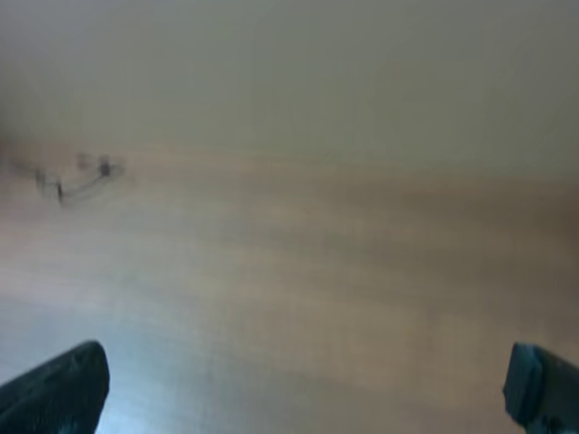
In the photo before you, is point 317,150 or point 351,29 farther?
point 317,150

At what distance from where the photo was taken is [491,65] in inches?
20.32

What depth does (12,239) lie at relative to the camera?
0.60 m

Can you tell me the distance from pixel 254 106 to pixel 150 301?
35.8cm

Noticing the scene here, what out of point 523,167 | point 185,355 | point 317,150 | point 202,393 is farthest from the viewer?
point 317,150

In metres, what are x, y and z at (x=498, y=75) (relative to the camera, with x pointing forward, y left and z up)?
(0.520, -0.269, 0.182)

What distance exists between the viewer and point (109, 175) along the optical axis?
0.74 metres

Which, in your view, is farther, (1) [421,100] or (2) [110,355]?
(1) [421,100]

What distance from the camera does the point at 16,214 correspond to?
65.9 cm

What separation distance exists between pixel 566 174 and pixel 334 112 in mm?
339

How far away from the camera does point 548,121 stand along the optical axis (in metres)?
0.53

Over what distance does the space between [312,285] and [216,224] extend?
184 millimetres

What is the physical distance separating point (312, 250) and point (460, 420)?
0.25 metres

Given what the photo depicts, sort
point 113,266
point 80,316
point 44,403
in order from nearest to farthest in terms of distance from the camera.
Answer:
point 44,403, point 80,316, point 113,266

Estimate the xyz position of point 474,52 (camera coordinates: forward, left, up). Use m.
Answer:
(0.515, -0.236, 0.209)

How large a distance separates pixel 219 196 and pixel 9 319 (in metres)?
0.29

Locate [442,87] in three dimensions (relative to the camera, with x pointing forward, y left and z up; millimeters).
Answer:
(554, -208, 176)

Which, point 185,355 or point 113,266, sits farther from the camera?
point 113,266

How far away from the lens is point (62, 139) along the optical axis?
35.36 inches

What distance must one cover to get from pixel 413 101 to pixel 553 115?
18.1cm

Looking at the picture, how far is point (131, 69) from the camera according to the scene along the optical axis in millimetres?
735

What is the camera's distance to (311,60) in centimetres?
60.4

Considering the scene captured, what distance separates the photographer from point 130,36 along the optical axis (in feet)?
2.29
